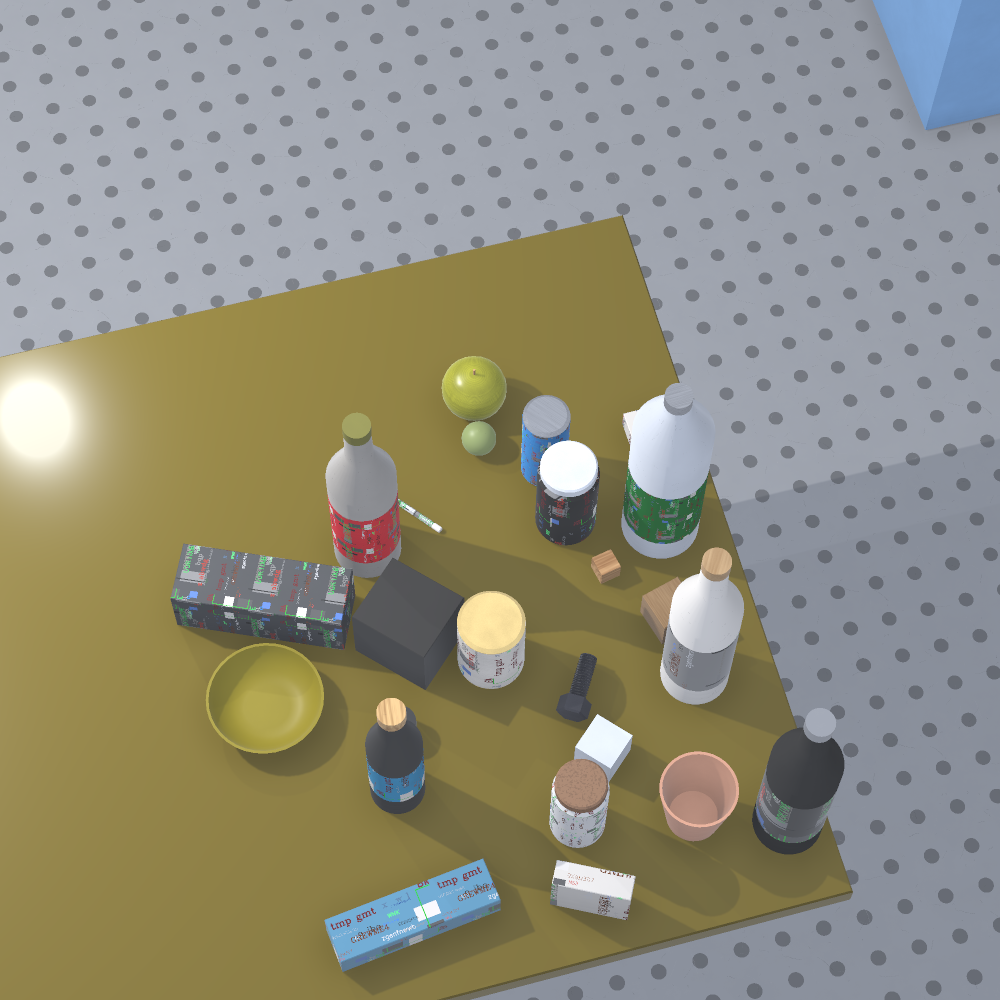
<question>Between the bottle at column 395, row 759 and the surface at column 475, row 315, what's closest to the camera?</question>
<answer>The bottle at column 395, row 759.</answer>
<question>need distance the bottle at column 395, row 759 to the box at column 592, row 889</question>
<answer>0.25 meters.</answer>
<question>How big is the depth gap between the surface at column 784, row 651 and the bowl at column 264, row 698?</question>
<answer>0.70 meters.</answer>
<question>How much distance separates the camera from the box at column 592, row 889?</question>
<answer>2.66 meters.</answer>
<question>Work out how far the surface at column 757, row 354 is from the camera's viewpoint.</question>
<answer>3.73 meters.</answer>
<question>Which one's further back, the surface at column 709, row 942 or the surface at column 187, row 722?</question>
<answer>The surface at column 709, row 942.</answer>
<question>Give me the depth of the surface at column 249, row 485.</question>
<answer>2.94 meters.</answer>
<question>Depth reading at the surface at column 733, row 517?</question>
<answer>3.61 meters.</answer>
